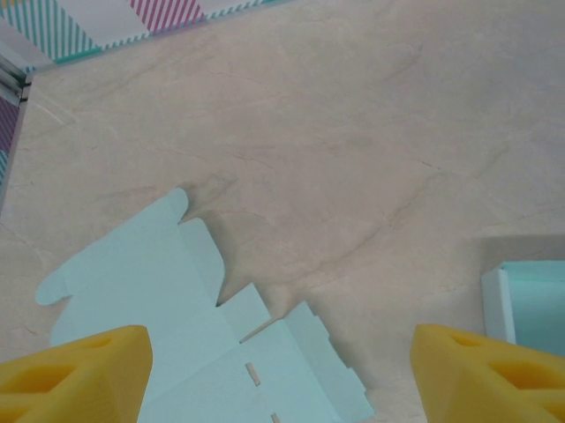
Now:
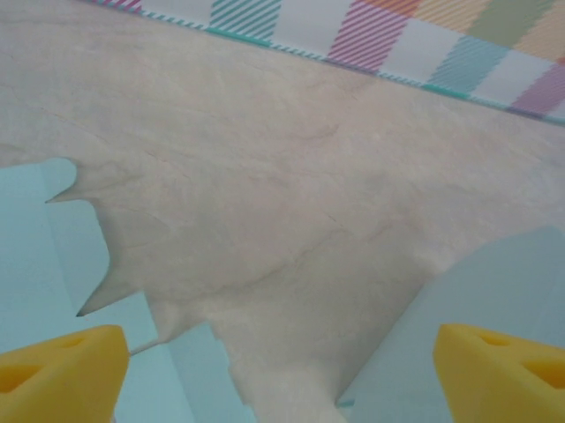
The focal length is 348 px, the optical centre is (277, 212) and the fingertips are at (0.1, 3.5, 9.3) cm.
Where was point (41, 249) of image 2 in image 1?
[183, 262]
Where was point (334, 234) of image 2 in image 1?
[431, 181]
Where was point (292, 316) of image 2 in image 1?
[394, 278]
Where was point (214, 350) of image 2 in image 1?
[314, 324]
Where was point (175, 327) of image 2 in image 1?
[287, 304]
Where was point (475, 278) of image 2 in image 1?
out of view
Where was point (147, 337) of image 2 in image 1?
[264, 318]
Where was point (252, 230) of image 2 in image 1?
[341, 201]
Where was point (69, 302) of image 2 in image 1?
[209, 298]
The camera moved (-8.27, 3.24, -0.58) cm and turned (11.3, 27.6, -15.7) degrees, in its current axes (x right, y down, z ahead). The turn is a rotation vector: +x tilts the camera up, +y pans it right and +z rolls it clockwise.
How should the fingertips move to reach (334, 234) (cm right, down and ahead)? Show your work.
Match in image 1: (431, 181)
Lens distortion: small
Corrected for the turn = (431, 181) rotated by (-11.3, -27.6, 15.7) degrees = (250, 268)
Parallax in x = 250 − 334 = -84 px
Pixels from centre = 250 − 277 = -27 px
Depth = (focal length × move right − pixels from centre × move ahead) ÷ parallax = (348 × (-8.27) − (-27) × (-0.58)) ÷ (-84) = (-2877.96 − 15.66) ÷ (-84) = -2893.62 ÷ (-84) = 34.4 cm
Right of the camera = (x − centre x) × depth ÷ focal length = (334 − 277) × 34.4 ÷ 348 = 5.6 cm
Down from the camera = (y − centre y) × depth ÷ focal length = (234 − 212) × 34.4 ÷ 348 = 2.2 cm
From the fingertips = (right, down, depth) − fingertips = (5.6, 2.2, 34.4) − (0.1, 3.5, 9.3) = (5.5, -1.3, 25.1) cm
Would closing now pinch that exact spot? no
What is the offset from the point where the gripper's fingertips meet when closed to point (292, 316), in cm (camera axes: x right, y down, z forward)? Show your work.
Match in image 1: (394, 278)
Lens distortion: small
Corrected for the turn = (394, 278) rotated by (-11.3, -27.6, 15.7) degrees = (192, 358)
Parallax in x = 192 − 292 = -100 px
Pixels from centre = 192 − 277 = -85 px
Depth = (focal length × move right − pixels from centre × move ahead) ÷ parallax = (348 × (-8.27) − (-85) × (-0.58)) ÷ (-100) = (-2877.96 − 49.3) ÷ (-100) = -2927.26 ÷ (-100) = 29.3 cm
Right of the camera = (x − centre x) × depth ÷ focal length = (292 − 277) × 29.3 ÷ 348 = 1.3 cm
Down from the camera = (y − centre y) × depth ÷ focal length = (316 − 212) × 29.3 ÷ 348 = 8.8 cm
From the fingertips = (right, down, depth) − fingertips = (1.3, 8.8, 29.3) − (0.1, 3.5, 9.3) = (1.2, 5.3, 20.0) cm
Would closing now pinch that exact spot? no
